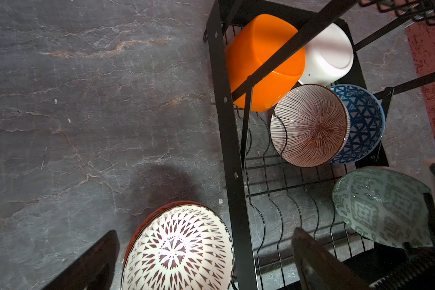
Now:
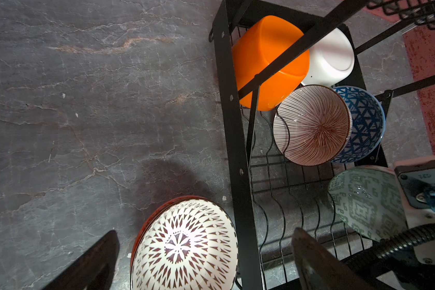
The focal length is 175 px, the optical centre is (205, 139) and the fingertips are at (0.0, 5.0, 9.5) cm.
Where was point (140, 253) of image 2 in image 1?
[132, 260]
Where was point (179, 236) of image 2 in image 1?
[174, 242]
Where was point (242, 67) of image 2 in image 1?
[236, 68]
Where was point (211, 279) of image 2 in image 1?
[206, 285]
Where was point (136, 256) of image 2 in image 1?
[126, 264]
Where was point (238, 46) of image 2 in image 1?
[232, 46]
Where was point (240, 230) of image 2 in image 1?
[236, 234]
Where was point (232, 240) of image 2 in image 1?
[227, 245]
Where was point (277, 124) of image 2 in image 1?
[275, 125]
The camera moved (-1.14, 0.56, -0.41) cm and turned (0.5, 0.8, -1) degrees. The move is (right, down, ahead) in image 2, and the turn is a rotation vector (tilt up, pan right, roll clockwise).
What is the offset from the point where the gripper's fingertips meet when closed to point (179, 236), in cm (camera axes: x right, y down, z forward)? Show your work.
Match in image 1: (174, 242)
Lens distortion: small
With the camera's turn undone = (174, 242) rotated by (-0.5, -0.8, 1) degrees = (169, 244)
Shift in x = 169 − 179 = -10 px
Pixels from centre = 169 − 205 = -36 px
Depth = (focal length × move right − pixels from centre × move ahead) ÷ shift = (175 × (-1.14) − (-36) × (-0.41)) ÷ (-10) = (-199.5 − 14.76) ÷ (-10) = -214.26 ÷ (-10) = 21.4 cm
Right of the camera ≈ -3.2 cm
Down from the camera ≈ 11.2 cm
Offset = (right, down, depth) − fingertips = (-3.2, 11.2, 21.4) − (0.0, 5.0, 9.5) = (-3.2, 6.2, 11.9) cm
Between the fingers? no
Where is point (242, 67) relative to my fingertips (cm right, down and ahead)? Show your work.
Match in image 1: (236, 68)
Lens distortion: small
With the camera's turn undone = (236, 68) rotated by (-0.5, -0.8, 1) degrees = (235, 70)
Shift in x = 235 − 242 = -7 px, too small to triangulate
Estimated depth ≈ 24.2 cm
Right of the camera ≈ 5.2 cm
Down from the camera ≈ -9.3 cm
Offset = (right, down, depth) − fingertips = (5.2, -9.3, 24.2) − (0.0, 5.0, 9.5) = (5.2, -14.3, 14.7) cm
Between the fingers? no
